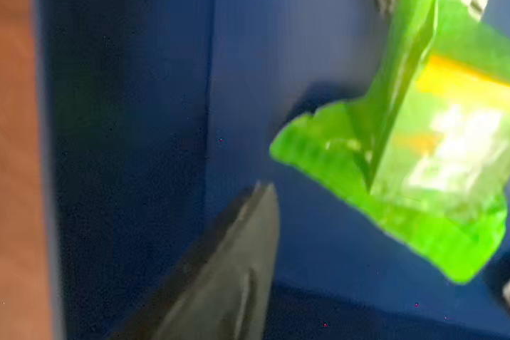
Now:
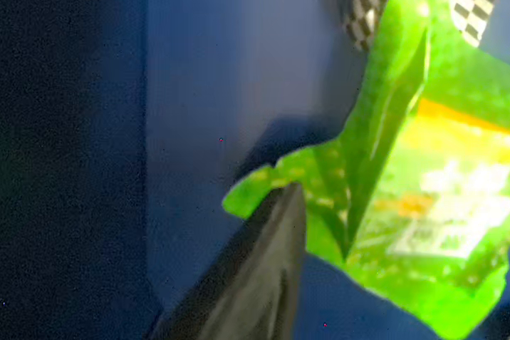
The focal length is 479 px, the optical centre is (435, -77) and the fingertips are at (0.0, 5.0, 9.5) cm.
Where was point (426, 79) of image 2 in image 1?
[434, 36]
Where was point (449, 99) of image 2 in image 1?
[453, 54]
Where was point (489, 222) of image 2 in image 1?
[486, 161]
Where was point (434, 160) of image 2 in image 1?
[440, 103]
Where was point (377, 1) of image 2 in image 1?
out of view
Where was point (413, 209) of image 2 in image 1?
[424, 146]
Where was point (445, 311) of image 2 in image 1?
[452, 251]
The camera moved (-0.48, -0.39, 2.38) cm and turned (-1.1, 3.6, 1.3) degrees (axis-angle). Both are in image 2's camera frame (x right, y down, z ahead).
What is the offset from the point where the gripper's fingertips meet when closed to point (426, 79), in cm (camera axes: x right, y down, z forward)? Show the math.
Match in image 1: (434, 36)
Lens distortion: small
Without the rotation = (434, 36) rotated by (1.1, -3.6, -1.3) degrees = (406, 27)
Parallax in y = 27 - 79 = -52 px
Pixels from centre = 27 - (-77) = 104 px
Depth = (focal length × move down - pixels from centre × move ahead) / parallax = (479 × (-0.39) - 104 × 2.38) / (-52) = (-186.81 - 247.52) / (-52) = -434.33 / (-52) = 8.4 cm
Right of the camera ≈ -0.2 cm
Down from the camera ≈ 2.5 cm
From the fingertips = (right, down, depth) - fingertips = (-0.2, 2.5, 8.4) - (0.0, 5.0, 9.5) = (-0.2, -2.5, -1.1) cm
Would closing now pinch that exact spot? no
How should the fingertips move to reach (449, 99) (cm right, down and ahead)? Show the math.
Match in image 1: (453, 54)
Lens distortion: small
Without the rotation = (453, 54) rotated by (1.1, -3.6, -1.3) degrees = (426, 44)
Parallax in y = 44 - 99 = -55 px
Pixels from centre = 44 - (-77) = 121 px
Depth = (focal length × move down - pixels from centre × move ahead) / parallax = (479 × (-0.39) - 121 × 2.38) / (-55) = (-186.81 - 287.98) / (-55) = -474.79 / (-55) = 8.6 cm
Right of the camera ≈ 0.2 cm
Down from the camera ≈ 3.0 cm
From the fingertips = (right, down, depth) - fingertips = (0.2, 3.0, 8.6) - (0.0, 5.0, 9.5) = (0.2, -2.0, -0.9) cm
Would closing now pinch that exact spot? no
